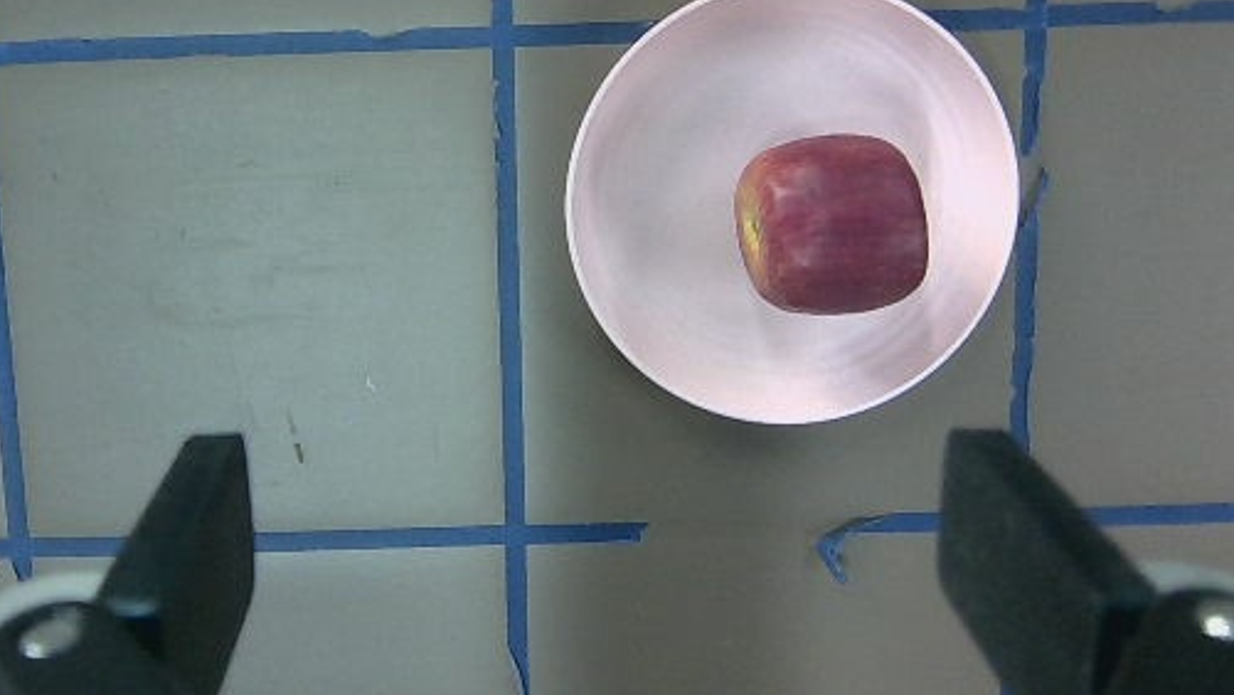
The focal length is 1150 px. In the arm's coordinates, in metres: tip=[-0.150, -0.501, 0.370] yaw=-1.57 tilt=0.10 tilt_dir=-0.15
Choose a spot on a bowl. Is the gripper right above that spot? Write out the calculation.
Bowl: at (772, 62)
Spot straight below the gripper: (543, 179)
Gap right in the picture ≈ 0.102 m
Gap up in the picture ≈ 0.051 m
Picture right, in the arm's axes = (cos(yaw), sin(yaw)) = (cos(-1.57), sin(-1.57)) = (0.001, -1.000)
Picture up, in the arm's axes = (-sin(yaw), cos(yaw)) = (1.000, 0.001)
Move = gap right · picture right + gap up · picture up = 0.102 · (0.001, -1.000) + 0.051 · (1.000, 0.001) = (0.051, -0.102) m
New position = tip + move = (-0.150, -0.501) + (0.051, -0.102) = (-0.099, -0.603) m
Distance to move = √(0.051² + (-0.102)²) = 0.114 m
Lined up (within 0.02 m)? 0.114 ≥ 0.02, so no
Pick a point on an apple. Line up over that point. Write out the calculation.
Apple: at (831, 223)
Spot straight below the gripper: (543, 179)
Gap right in the picture ≈ 0.110 m
Gap up in the picture ≈ -0.011 m
Picture right, in the arm's axes = (cos(yaw), sin(yaw)) = (cos(-1.57), sin(-1.57)) = (0.001, -1.000)
Picture up, in the arm's axes = (-sin(yaw), cos(yaw)) = (1.000, 0.001)
Move = gap right · picture right + gap up · picture up = 0.110 · (0.001, -1.000) + (-0.011) · (1.000, 0.001) = (-0.011, -0.110) m
New position = tip + move = (-0.150, -0.501) + (-0.011, -0.110) = (-0.161, -0.611) m
Distance to move = √((-0.011)² + (-0.110)²) = 0.111 m
Lined up to begin with (within 0.02 m)? 0.111 ≥ 0.02, so no
